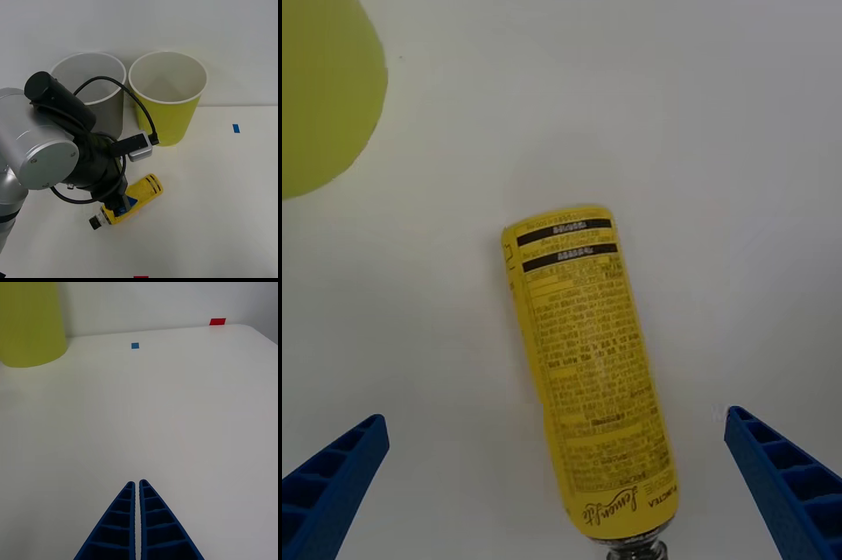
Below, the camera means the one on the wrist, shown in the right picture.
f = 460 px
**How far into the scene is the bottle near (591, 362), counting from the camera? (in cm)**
about 21.7 centimetres

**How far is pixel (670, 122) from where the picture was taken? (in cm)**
about 28.2 centimetres

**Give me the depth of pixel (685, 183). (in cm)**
about 27.7 centimetres

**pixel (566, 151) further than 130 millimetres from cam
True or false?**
true

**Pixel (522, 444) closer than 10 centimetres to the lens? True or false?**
false

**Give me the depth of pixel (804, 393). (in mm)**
about 259 millimetres

